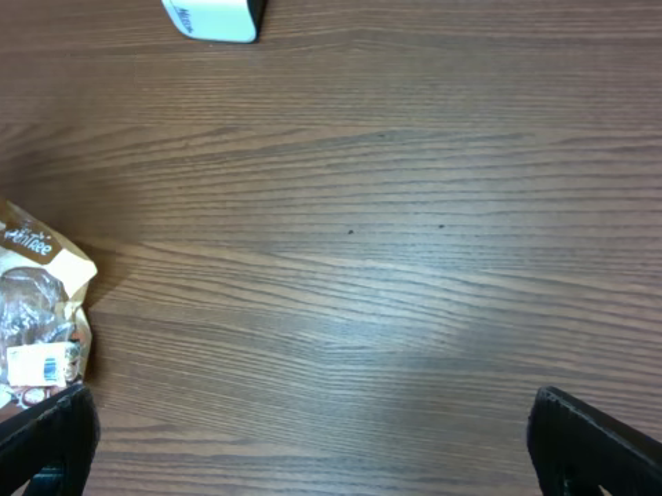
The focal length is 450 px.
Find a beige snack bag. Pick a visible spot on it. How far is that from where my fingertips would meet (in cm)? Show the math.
Where the fingertips would meet: at (309, 409), depth ≈ 9.5 cm
Beige snack bag: at (25, 273), depth ≈ 40.7 cm
Ahead = object depth - fingertip depth = 40.7 - 9.5 = 31.2 cm
Right of the fingertips ≈ -26.0 cm
Down from the fingertips ≈ -0.9 cm
Distance = √(ahead² + right² + down²) = √(31.2² + (-26.0)² + (-0.9)²) = 40.6 cm
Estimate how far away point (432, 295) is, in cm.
37.3
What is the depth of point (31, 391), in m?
0.387
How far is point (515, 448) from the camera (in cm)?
34.1
